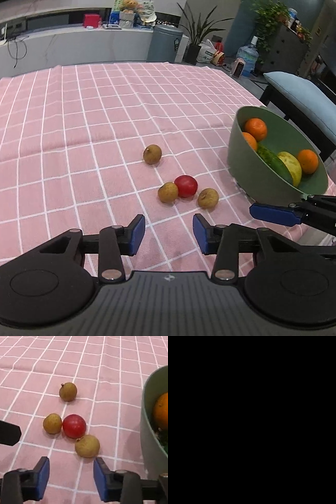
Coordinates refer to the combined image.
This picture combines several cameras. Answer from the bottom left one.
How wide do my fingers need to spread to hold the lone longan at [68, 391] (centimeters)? Best guess: 2.6 cm.
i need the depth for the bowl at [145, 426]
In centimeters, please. The camera is 16.8 cm from the bowl at [145, 426].
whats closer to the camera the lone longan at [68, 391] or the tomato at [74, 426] It's the tomato.
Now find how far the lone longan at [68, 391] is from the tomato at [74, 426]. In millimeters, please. Approximately 65 mm.
